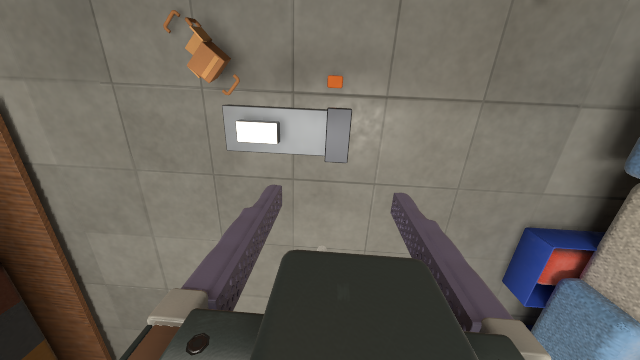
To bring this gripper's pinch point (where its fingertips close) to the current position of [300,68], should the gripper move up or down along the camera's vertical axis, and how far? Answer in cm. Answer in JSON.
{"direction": "up", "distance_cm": 59.1}

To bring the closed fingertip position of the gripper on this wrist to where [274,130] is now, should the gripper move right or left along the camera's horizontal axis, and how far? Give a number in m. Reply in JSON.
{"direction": "left", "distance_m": 0.087}

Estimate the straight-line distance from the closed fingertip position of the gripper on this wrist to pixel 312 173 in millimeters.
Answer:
1206

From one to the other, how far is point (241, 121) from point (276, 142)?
0.065 metres

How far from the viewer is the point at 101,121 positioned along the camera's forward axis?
1318 millimetres

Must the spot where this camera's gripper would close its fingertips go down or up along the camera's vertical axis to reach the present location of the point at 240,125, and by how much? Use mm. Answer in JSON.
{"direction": "up", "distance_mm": 104}

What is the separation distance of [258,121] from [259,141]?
0.107 ft

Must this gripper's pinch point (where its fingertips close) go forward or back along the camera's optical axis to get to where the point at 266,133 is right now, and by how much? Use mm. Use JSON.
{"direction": "forward", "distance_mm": 207}

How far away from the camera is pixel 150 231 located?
1.587 metres

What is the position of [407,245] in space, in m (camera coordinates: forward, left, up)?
(0.129, -0.050, -0.038)

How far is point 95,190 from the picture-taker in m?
1.488

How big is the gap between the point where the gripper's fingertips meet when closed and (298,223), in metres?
1.374

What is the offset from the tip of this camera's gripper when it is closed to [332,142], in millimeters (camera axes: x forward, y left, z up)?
(209, -9, 77)

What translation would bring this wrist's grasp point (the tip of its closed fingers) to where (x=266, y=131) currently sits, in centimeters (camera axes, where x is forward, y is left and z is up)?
(20.5, 10.1, 9.4)

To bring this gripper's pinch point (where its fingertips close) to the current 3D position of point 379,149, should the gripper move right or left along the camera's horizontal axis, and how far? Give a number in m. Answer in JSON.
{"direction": "right", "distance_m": 0.330}

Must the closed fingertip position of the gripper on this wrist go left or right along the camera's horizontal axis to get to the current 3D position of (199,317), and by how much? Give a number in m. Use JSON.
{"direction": "left", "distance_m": 0.042}

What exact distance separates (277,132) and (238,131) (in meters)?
0.065

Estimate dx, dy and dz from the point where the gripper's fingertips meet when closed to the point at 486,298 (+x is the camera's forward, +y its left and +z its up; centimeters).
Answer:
(-9.0, -4.5, -2.7)

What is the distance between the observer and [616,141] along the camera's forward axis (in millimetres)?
1220

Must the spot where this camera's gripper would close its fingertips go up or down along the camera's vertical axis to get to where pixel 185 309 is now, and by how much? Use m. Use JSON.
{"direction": "down", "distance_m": 0.024}
